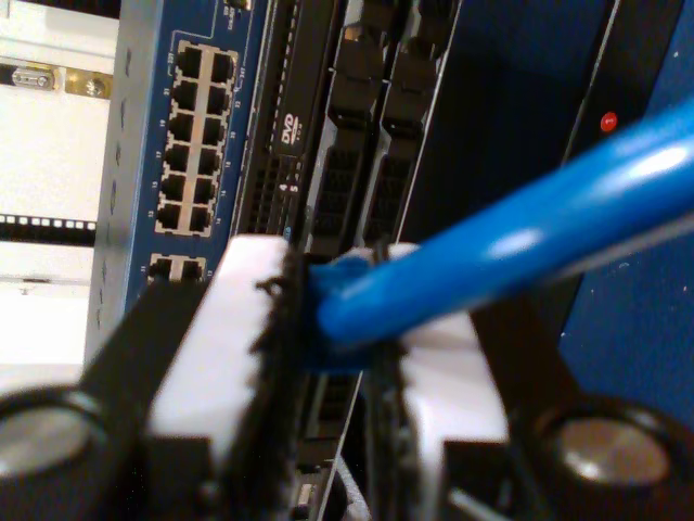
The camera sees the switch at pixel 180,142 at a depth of twelve inches.
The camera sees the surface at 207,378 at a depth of three inches.
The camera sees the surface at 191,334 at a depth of three inches.
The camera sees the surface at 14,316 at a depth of one hundred seven inches.
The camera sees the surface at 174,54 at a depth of eleven inches.
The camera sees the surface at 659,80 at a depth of fifteen inches.
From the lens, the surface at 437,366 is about three inches away.
